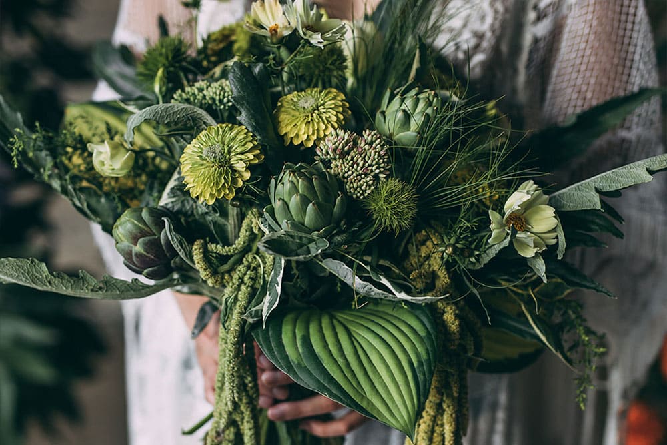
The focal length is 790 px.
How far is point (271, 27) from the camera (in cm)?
68.2
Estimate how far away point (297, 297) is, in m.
0.74
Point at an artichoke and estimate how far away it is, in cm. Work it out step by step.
Pixel: (305, 200)
Edge pixels: (269, 195), (345, 205)
Size in the image = √((345 − 269)² + (205 − 195)²) = 77 px
Physical size ≈ 6.2 cm
Distance from the camera = focal length × physical size ÷ size in the image = 790 × 6.2 ÷ 77 = 63.6 cm
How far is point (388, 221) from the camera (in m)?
0.65
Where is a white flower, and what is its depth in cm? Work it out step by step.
Pixel: (525, 221)
Edge pixels: (520, 254), (532, 181)
Size in the image = √((532 − 520)² + (254 − 181)²) = 74 px
Physical size ≈ 6.1 cm
Distance from the camera = focal length × physical size ÷ size in the image = 790 × 6.1 ÷ 74 = 65.1 cm
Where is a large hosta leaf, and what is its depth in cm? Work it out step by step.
Pixel: (358, 357)
Edge pixels: (254, 330), (431, 374)
Size in the image = √((431 − 254)² + (374 − 330)²) = 182 px
Physical size ≈ 15.4 cm
Distance from the camera = focal length × physical size ÷ size in the image = 790 × 15.4 ÷ 182 = 66.8 cm
